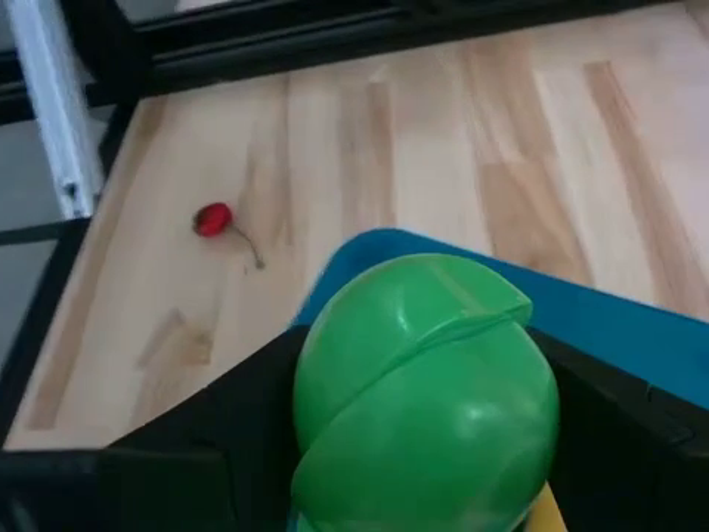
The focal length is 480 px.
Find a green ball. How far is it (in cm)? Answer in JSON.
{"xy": [426, 401], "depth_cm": 7.1}
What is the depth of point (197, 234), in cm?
26.7
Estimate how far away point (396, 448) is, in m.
0.071
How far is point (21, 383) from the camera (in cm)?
23.6
